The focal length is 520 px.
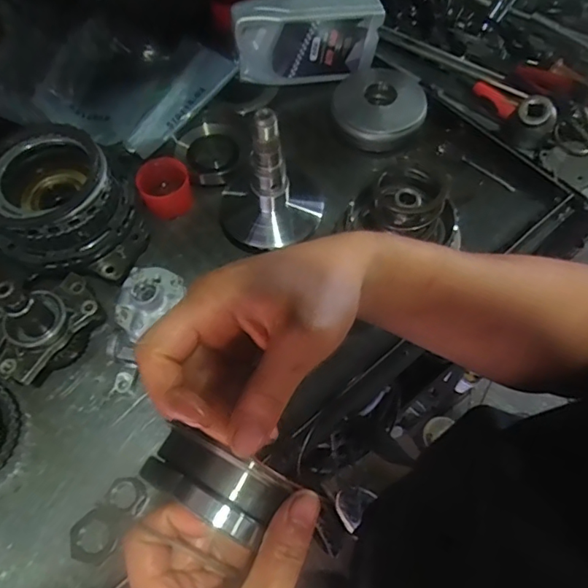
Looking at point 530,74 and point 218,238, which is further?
point 530,74

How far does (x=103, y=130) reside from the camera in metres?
0.750

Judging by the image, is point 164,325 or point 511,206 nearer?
point 164,325

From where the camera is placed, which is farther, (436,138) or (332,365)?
(436,138)

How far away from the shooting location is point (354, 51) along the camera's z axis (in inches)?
29.29

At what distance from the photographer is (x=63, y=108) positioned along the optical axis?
0.718 meters

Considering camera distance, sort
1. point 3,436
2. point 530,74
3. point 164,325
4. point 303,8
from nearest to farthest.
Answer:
point 164,325, point 3,436, point 303,8, point 530,74

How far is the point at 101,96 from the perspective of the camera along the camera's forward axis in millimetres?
766

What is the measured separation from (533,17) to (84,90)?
0.730m

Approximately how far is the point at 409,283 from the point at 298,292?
0.306ft

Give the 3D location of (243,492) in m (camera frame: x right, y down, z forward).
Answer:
(-0.026, 0.101, 0.263)

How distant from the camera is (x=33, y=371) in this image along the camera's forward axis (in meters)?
0.521

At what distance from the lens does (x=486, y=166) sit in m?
0.687

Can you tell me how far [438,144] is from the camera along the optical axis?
709 millimetres

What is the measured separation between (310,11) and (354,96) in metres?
0.125

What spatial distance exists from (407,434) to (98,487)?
3.230 feet

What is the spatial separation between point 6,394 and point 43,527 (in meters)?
0.147

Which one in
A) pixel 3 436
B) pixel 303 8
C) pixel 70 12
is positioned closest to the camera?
pixel 3 436

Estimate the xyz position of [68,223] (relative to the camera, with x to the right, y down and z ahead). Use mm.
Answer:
(-252, -79, 576)

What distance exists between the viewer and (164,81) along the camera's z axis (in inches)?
30.49

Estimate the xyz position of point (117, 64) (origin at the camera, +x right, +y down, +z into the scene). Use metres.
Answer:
(-0.268, -0.348, 0.778)

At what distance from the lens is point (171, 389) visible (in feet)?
0.781

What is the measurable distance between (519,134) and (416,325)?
518mm
